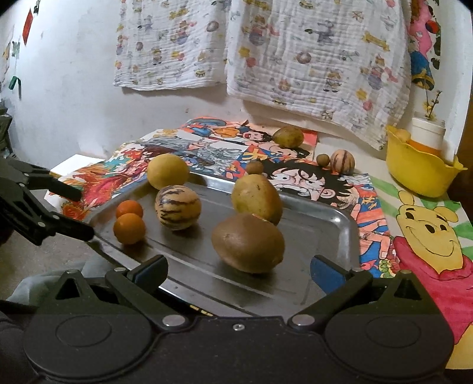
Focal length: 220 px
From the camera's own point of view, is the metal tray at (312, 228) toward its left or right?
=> Right.
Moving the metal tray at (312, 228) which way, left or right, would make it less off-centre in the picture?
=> Left.
